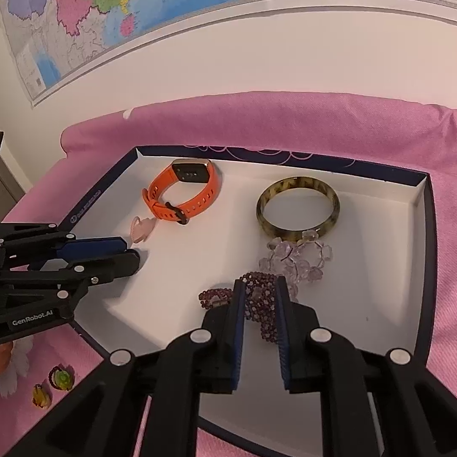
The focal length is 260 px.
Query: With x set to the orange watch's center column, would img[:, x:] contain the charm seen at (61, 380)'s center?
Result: No.
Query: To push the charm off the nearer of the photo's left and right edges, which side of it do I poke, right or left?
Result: Right.
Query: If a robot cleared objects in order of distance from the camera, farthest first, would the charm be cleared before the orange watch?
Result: No.
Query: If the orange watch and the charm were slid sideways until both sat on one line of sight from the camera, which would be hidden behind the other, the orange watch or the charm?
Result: The orange watch.
